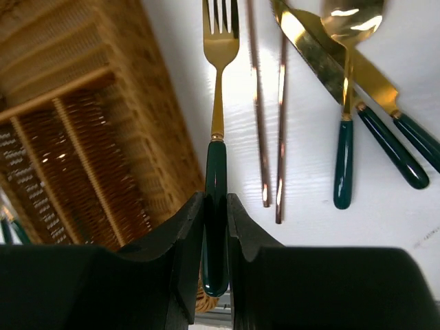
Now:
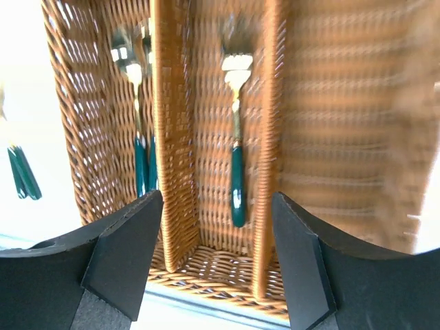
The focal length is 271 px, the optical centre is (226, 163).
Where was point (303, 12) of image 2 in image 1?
[110, 101]
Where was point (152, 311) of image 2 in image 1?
hidden
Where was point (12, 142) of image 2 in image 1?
[12, 216]
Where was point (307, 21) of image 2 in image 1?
[114, 107]
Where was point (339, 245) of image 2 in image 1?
on the gripper
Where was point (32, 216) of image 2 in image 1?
hidden
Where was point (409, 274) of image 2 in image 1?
on the gripper
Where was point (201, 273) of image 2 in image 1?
hidden
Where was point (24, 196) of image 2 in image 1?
hidden
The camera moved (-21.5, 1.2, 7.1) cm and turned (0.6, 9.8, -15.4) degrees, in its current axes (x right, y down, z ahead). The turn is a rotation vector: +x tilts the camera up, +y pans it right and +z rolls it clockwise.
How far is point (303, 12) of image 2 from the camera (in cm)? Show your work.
In image 1: (110, 101)
Lens distortion: small
With the camera's turn undone = (110, 101) rotated by (-0.6, -9.8, 15.4) degrees = (74, 61)
Disparity in x = 74 - 303 = -229 px
Pixels from centre = 74 - 226 = -152 px
Depth = (focal length · move right - pixels from centre · move ahead) / disparity = (271 · (-21.5) - (-152) · 7.1) / (-229) = (-5826.5 - (-1079.2)) / (-229) = -4747.3 / (-229) = 20.7 cm
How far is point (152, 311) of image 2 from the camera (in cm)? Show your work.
In image 1: hidden, so can't triangulate
Estimated depth ≈ 37.0 cm
